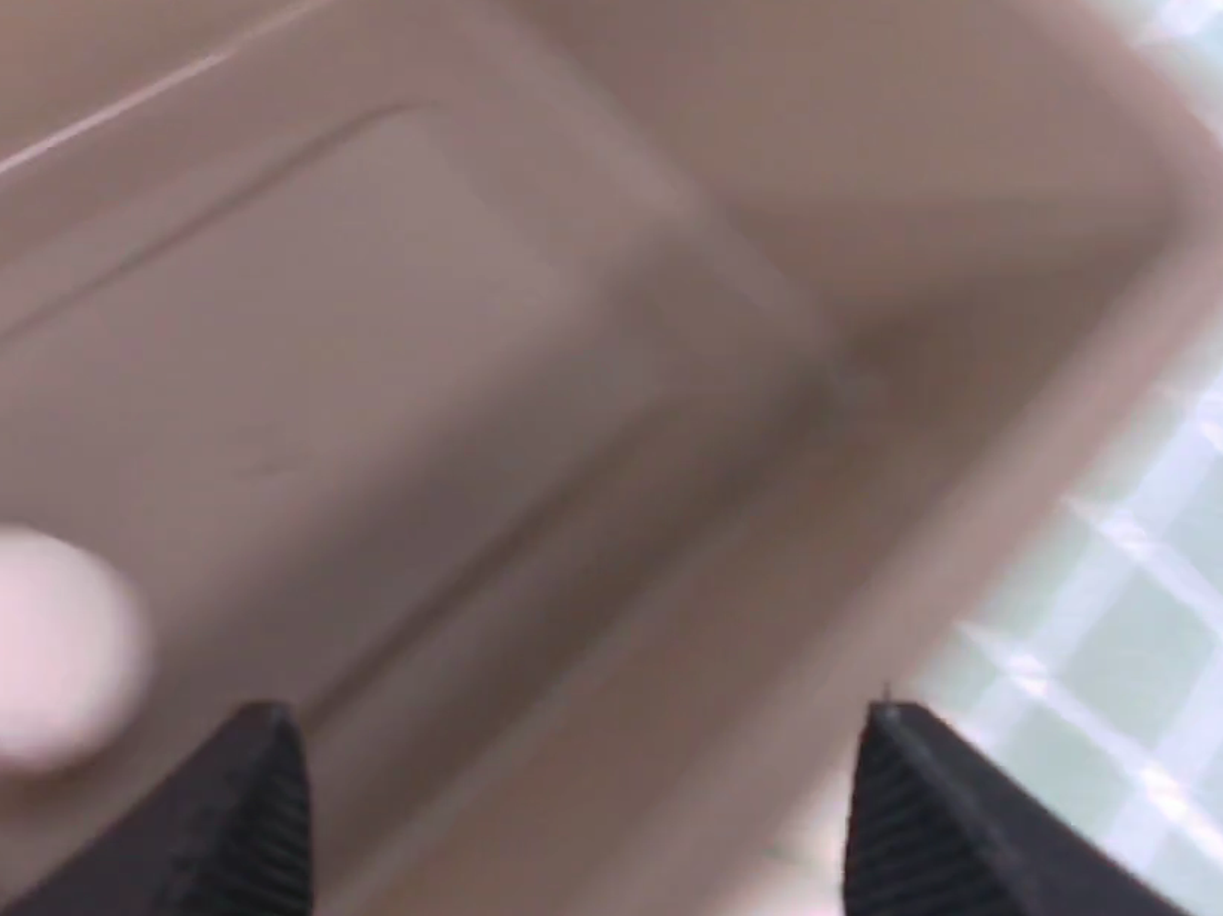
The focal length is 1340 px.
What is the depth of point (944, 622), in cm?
18.9
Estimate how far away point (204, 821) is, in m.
0.092
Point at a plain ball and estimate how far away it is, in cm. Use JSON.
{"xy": [2, 650], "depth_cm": 23.8}
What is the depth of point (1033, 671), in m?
0.296
